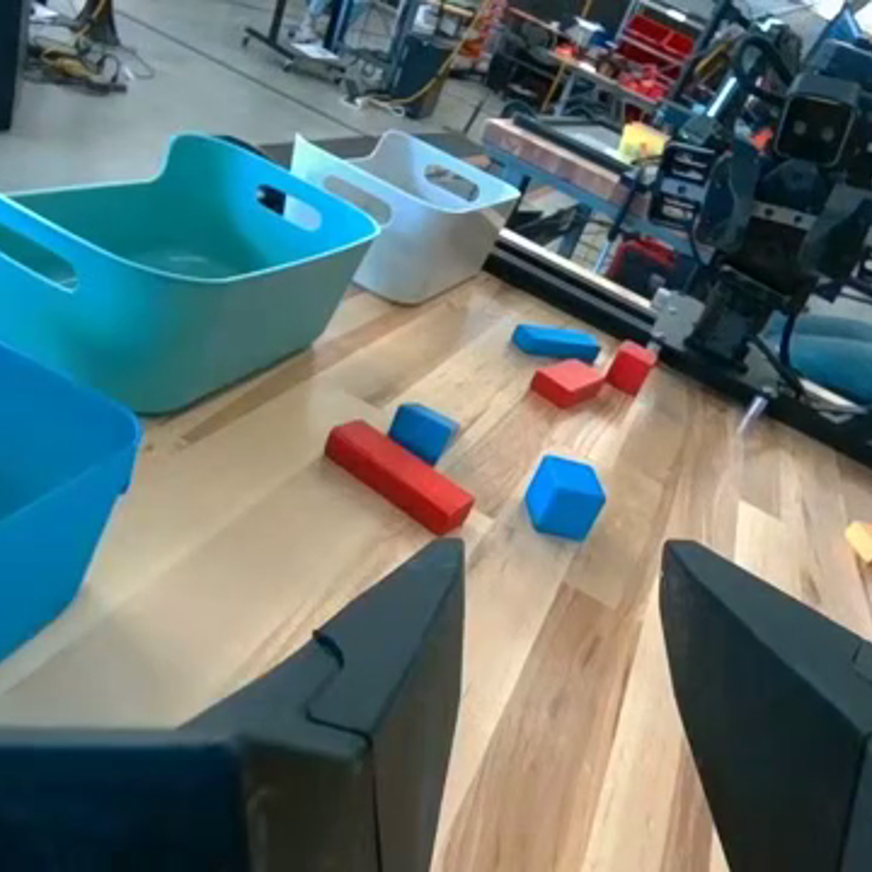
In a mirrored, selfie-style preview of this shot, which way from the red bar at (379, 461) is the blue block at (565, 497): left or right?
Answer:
left
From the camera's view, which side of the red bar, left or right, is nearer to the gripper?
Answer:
right
